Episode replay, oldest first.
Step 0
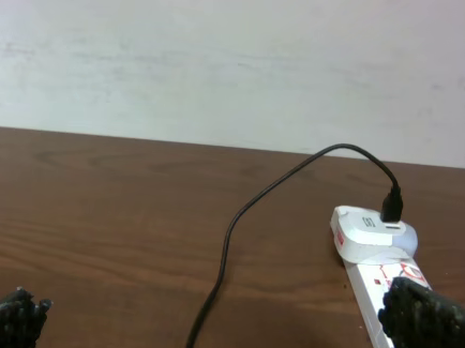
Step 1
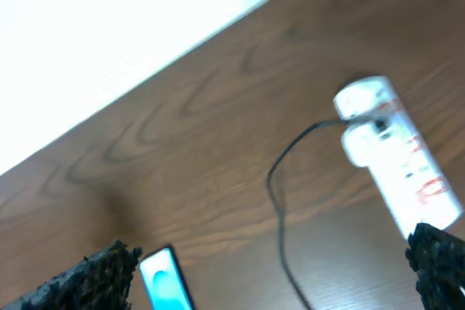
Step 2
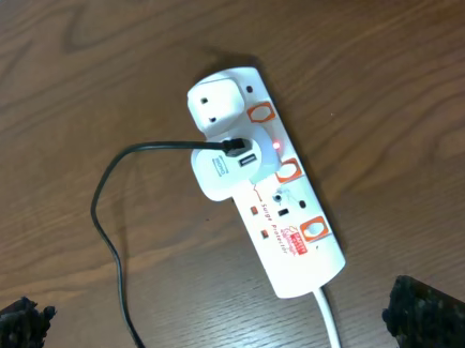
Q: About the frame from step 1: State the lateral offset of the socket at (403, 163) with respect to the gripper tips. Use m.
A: right 0.174 metres
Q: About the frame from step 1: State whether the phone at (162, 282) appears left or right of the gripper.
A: left
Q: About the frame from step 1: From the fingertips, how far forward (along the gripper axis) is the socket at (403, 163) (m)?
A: 0.232 metres
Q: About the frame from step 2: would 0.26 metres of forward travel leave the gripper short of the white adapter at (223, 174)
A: no
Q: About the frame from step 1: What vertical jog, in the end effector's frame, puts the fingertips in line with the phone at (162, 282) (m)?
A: down 0.319 metres
